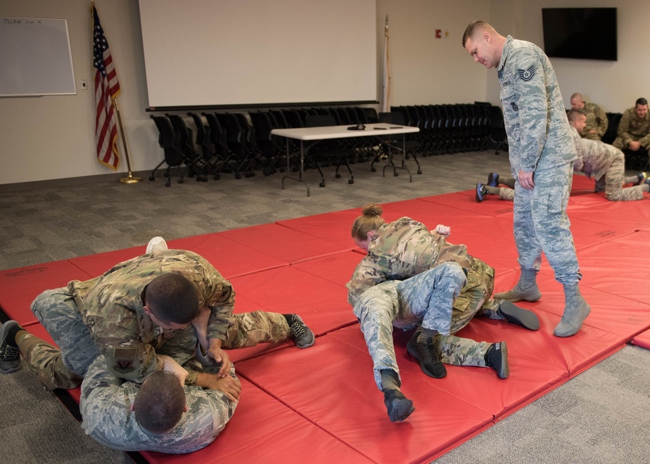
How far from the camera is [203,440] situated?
237 centimetres

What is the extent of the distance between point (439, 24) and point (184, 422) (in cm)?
1063

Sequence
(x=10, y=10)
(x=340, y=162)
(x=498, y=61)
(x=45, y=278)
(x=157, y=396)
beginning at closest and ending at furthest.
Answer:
(x=157, y=396) → (x=498, y=61) → (x=45, y=278) → (x=10, y=10) → (x=340, y=162)

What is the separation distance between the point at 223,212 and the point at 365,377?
396cm

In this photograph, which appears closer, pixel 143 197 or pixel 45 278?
pixel 45 278

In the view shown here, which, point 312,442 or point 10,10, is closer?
point 312,442

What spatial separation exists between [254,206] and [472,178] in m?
3.49

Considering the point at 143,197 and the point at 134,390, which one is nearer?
the point at 134,390

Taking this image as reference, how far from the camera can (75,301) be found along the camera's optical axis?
8.62 feet

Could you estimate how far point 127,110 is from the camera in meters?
8.34

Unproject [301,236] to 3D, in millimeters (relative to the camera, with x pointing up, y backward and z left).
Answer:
(-40, -5438, 216)

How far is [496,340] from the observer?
328 cm

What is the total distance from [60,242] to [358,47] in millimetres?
6500

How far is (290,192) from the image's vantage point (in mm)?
7652

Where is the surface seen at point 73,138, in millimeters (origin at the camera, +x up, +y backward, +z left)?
(1298, -8070, 3504)

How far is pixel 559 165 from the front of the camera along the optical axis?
331 centimetres

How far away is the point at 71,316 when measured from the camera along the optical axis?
2594 millimetres

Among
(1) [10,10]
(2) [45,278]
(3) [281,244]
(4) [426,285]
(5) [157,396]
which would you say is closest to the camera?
(5) [157,396]

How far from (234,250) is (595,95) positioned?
805 centimetres

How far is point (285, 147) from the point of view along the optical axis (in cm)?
914

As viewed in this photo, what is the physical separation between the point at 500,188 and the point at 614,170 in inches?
48.4

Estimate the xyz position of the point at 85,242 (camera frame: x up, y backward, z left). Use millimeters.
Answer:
(-101, -5449, 2250)

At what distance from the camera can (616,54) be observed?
980cm
